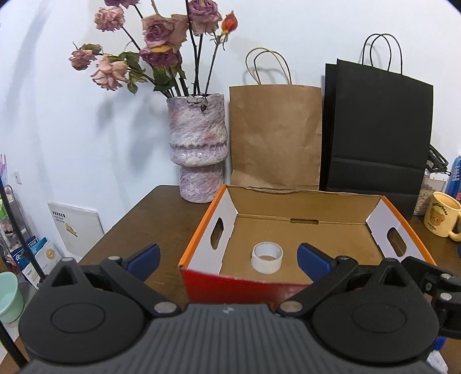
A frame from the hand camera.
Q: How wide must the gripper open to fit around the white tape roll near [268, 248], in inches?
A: 1.7
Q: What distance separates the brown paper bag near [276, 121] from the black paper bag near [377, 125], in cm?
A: 21.6
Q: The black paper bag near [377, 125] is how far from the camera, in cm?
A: 34.0
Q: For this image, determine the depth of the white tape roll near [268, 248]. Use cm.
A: 31.8
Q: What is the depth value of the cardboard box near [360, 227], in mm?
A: 375
